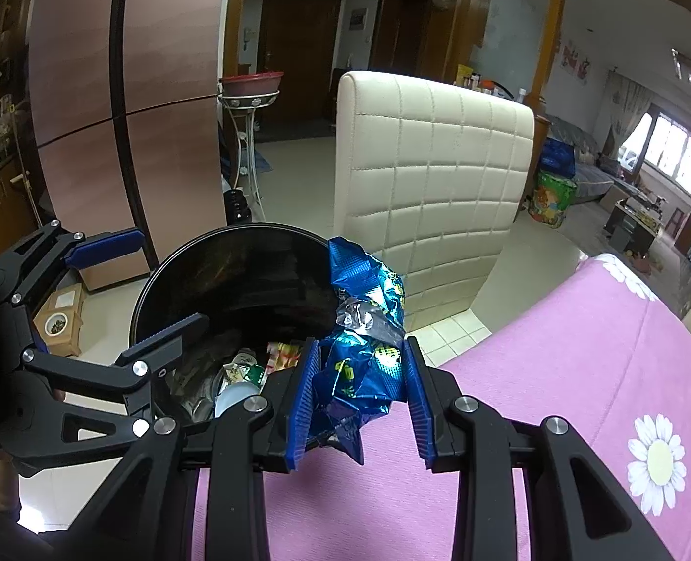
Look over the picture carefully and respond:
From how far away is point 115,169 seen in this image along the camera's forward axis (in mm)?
908

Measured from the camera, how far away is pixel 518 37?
5.801ft

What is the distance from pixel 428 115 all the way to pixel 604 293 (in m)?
0.374

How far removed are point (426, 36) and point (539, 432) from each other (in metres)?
2.918

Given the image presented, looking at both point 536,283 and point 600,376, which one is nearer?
point 600,376

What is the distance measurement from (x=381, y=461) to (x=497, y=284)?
1.618 metres

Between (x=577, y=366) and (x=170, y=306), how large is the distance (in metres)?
0.421

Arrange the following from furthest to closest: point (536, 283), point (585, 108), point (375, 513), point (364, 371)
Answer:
point (585, 108) > point (536, 283) > point (375, 513) > point (364, 371)

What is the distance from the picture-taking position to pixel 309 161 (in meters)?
2.603

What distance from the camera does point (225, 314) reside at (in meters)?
0.364

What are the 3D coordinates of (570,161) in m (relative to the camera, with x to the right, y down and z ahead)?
(1.950, -1.042, 1.984)

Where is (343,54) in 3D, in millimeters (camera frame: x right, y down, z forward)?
(-63, -2880, 3134)

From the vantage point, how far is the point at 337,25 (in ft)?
9.634

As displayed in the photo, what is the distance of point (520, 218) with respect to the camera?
223.3cm

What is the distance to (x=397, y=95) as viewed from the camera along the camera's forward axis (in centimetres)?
32.1

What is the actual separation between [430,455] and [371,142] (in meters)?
0.341

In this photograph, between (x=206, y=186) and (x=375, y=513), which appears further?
(x=206, y=186)

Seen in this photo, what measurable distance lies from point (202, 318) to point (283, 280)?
7.81 inches

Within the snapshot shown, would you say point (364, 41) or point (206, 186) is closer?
point (206, 186)

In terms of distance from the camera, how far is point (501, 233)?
0.554 metres

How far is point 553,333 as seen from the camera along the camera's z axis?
10.99 inches

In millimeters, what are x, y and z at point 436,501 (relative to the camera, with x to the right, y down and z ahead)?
(58, 148, 158)

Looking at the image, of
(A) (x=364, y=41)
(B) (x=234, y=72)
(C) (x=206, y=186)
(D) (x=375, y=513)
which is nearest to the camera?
(D) (x=375, y=513)
